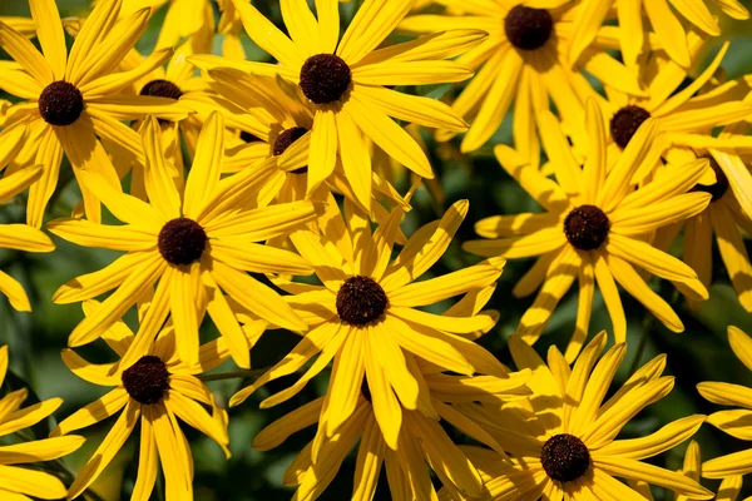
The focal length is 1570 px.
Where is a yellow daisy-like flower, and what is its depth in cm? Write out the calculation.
Position in the image: (186, 251)
Edges: (55, 293), (316, 216)
Apparent span = √((316 - 55)² + (293 - 216)²) = 272 px
Real span ≈ 8.1 cm
Depth = focal length × real span / apparent span = 1570 × 8.1 / 272 = 46.8 cm
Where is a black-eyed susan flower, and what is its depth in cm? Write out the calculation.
Position in the image: (381, 316)
Edges: (268, 406), (466, 203)
Apparent span = √((466 - 268)² + (406 - 203)²) = 284 px
Real span ≈ 8.4 cm
Depth = focal length × real span / apparent span = 1570 × 8.4 / 284 = 46.4 cm
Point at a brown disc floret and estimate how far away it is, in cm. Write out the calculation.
Position in the image: (361, 301)
Edges: (340, 316), (381, 288)
Apparent span = √((381 - 340)² + (316 - 288)²) = 50 px
Real span ≈ 1.5 cm
Depth = focal length × real span / apparent span = 1570 × 1.5 / 50 = 47.1 cm
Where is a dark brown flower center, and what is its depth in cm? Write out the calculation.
Position in the image: (325, 78)
Edges: (303, 93), (346, 63)
Apparent span = √((346 - 303)² + (93 - 63)²) = 52 px
Real span ≈ 1.6 cm
Depth = focal length × real span / apparent span = 1570 × 1.6 / 52 = 48.3 cm
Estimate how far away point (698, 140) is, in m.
0.517
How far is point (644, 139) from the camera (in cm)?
50.8
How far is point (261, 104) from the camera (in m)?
0.488
